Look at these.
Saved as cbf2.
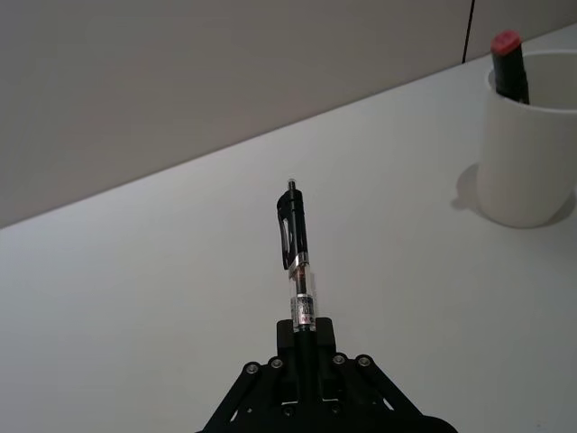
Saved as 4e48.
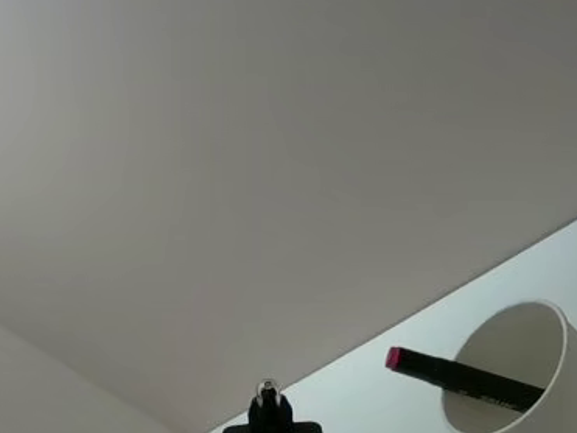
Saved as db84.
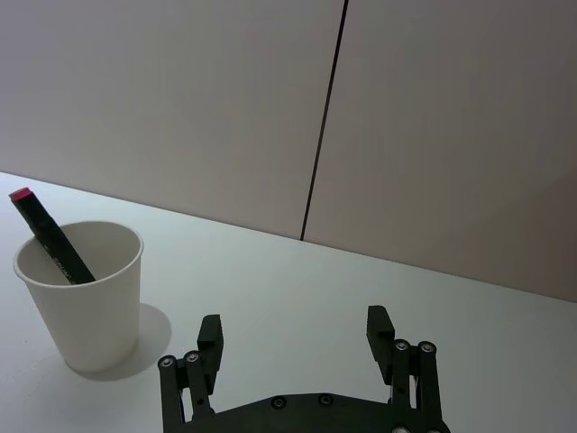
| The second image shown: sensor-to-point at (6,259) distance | 71.6 cm |
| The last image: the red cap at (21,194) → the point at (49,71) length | 35.2 cm |
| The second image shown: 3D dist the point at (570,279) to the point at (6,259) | 60.4 cm |
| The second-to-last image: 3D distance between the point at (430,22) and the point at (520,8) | 5.9 cm |
